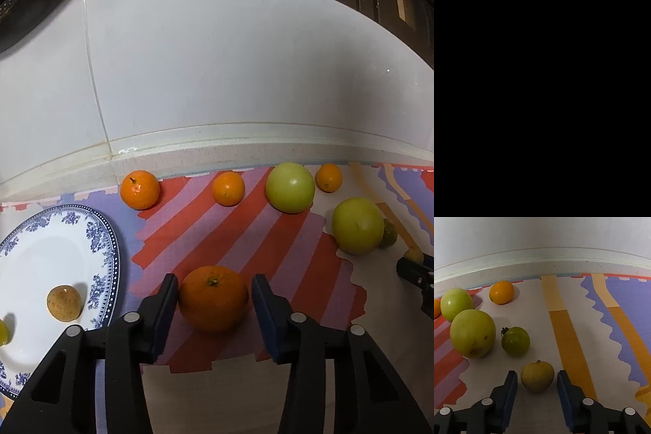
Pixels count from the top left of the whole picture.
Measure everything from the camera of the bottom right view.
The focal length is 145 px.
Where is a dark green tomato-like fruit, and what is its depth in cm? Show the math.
Pixel: (515, 341)
Edge pixels: (515, 326), (516, 357)
Apparent size = sqrt((516 - 515)^2 + (357 - 326)^2) = 31 px
True size ≈ 3.0 cm
Distance from the camera = focal length * true size / apparent size = 145 * 3.0 / 31 = 14.0 cm
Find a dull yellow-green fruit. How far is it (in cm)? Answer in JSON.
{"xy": [537, 376], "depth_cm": 11.0}
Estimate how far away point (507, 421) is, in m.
0.073
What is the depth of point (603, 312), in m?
0.185
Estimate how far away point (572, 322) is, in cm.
17.6
